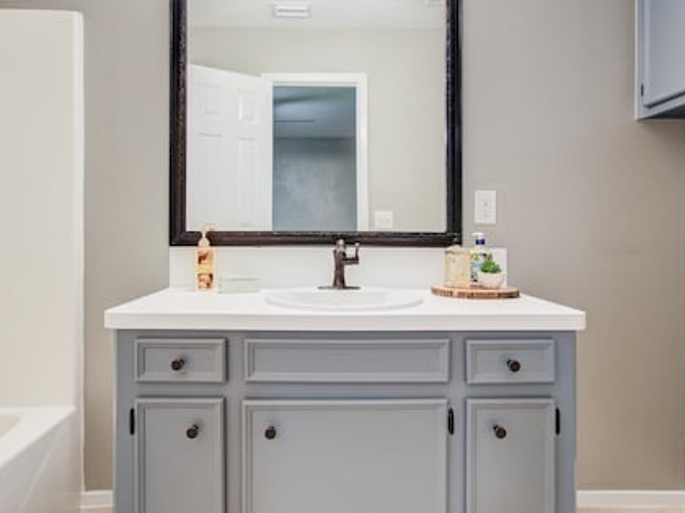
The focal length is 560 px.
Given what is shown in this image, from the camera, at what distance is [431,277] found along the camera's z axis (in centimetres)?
203

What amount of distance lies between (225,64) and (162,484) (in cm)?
138

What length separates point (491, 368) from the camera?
142 centimetres

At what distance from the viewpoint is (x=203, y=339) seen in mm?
1386

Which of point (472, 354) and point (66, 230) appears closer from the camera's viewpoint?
point (472, 354)

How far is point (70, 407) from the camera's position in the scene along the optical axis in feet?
6.25

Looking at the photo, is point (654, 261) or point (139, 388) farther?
point (654, 261)

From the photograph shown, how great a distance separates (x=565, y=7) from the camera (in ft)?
6.75

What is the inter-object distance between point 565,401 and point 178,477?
3.25 ft

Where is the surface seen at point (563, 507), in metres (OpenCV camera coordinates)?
(0.56, 0.63, 1.42)

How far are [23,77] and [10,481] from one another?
1300mm

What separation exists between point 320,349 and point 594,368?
3.91 feet

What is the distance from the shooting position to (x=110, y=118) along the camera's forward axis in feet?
6.51

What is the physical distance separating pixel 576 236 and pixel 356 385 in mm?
1101

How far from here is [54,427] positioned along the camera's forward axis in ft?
5.76

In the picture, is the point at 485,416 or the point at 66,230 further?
the point at 66,230

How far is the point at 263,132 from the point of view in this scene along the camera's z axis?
1934 mm

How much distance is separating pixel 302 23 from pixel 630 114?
1.21m

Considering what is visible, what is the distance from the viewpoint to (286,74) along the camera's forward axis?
196 cm

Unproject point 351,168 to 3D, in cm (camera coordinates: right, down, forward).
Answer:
(3, -30, 195)

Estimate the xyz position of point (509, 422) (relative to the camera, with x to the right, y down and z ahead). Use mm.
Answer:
(418, 418, 1416)
